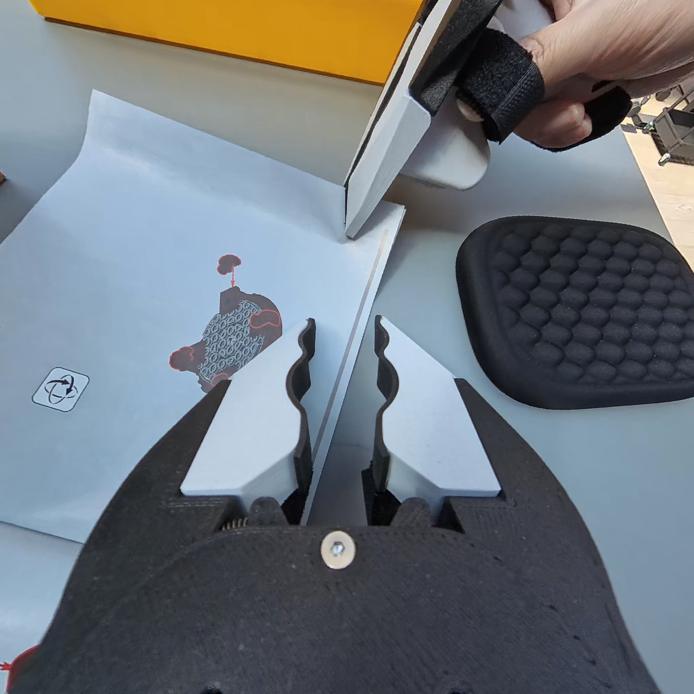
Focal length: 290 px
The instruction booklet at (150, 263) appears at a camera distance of 149 mm.
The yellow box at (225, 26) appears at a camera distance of 187 mm.
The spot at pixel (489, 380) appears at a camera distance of 168 mm.
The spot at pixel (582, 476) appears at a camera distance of 162 mm.
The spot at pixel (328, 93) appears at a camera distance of 212 mm.
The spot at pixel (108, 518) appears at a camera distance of 59 mm.
